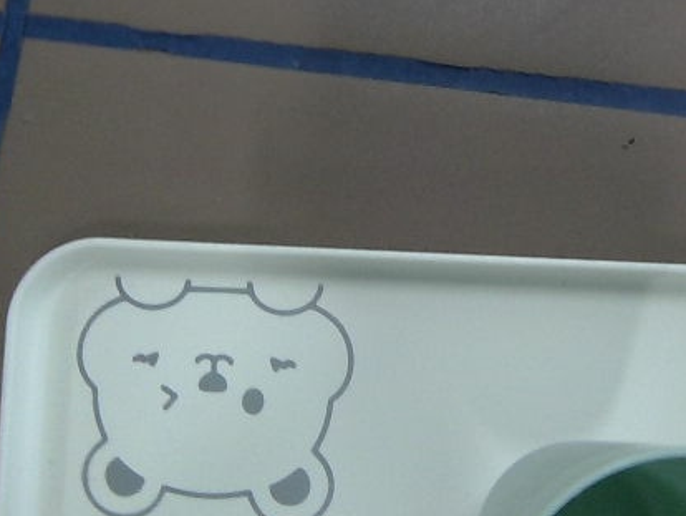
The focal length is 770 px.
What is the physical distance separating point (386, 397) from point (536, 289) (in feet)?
0.223

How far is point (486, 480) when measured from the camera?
0.282 meters

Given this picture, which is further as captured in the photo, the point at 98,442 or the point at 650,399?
the point at 98,442

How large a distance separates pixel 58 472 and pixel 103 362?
43 millimetres

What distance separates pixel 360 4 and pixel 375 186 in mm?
71

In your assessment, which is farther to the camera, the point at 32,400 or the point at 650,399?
the point at 32,400

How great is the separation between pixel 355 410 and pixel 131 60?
0.158 m

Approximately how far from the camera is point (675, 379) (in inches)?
10.76

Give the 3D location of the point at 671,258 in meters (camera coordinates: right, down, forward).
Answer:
(0.121, 0.000, 0.274)

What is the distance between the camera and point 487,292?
0.922 ft

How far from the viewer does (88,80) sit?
30.1cm

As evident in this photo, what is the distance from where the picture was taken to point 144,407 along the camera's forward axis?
0.971 ft

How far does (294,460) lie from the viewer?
29.0cm

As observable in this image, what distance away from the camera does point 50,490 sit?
0.299m

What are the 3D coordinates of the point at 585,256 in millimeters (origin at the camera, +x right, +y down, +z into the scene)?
(90, 0, 278)

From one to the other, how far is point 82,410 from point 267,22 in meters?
0.161

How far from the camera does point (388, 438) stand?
286 millimetres

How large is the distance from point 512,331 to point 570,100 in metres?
0.089

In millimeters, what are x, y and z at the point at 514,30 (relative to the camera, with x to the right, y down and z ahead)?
(65, -86, 282)

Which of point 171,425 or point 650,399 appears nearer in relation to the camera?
point 650,399

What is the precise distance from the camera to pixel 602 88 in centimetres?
27.8
